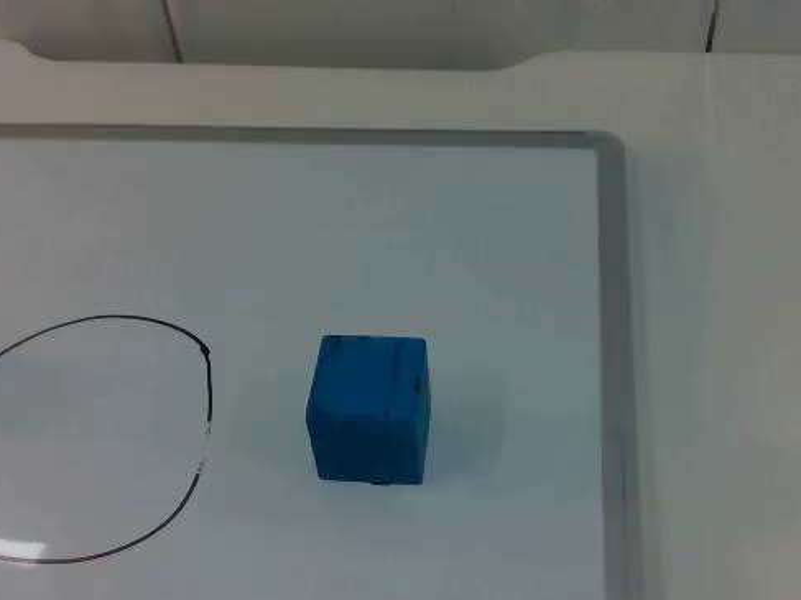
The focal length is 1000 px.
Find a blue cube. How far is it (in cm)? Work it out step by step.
Pixel: (370, 411)
Edge pixels: (368, 336), (368, 482)
Apparent size = 482 - 336 = 146 px
Real size ~ 6.8 cm
Distance = focal length * real size / apparent size = 1000 * 6.8 / 146 = 46.6 cm
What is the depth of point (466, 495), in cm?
46.4
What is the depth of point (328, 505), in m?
0.464
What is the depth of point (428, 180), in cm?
61.8
